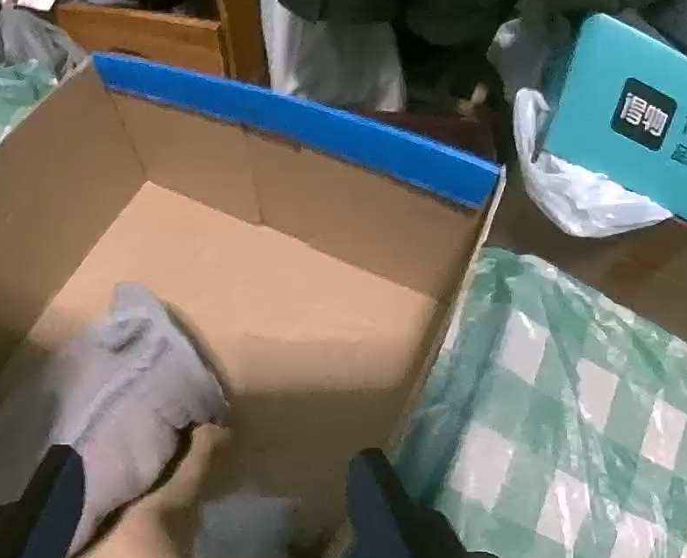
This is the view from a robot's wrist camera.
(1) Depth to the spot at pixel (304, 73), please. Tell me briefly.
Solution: Roughly 0.692 meters from the viewpoint.
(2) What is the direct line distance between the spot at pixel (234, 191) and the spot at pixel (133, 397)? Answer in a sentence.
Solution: That's roughly 0.137 meters.
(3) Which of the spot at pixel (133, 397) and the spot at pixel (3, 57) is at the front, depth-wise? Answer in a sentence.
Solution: It looks like the spot at pixel (133, 397) is nearer.
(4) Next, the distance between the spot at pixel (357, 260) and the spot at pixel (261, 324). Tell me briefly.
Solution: Approximately 0.065 meters.
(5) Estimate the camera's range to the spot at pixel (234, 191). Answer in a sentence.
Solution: That's 0.309 meters.
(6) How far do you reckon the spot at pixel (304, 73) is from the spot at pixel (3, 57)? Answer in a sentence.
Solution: I'd say 0.474 meters.
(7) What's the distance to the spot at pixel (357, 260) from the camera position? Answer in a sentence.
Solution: The depth is 0.310 meters.
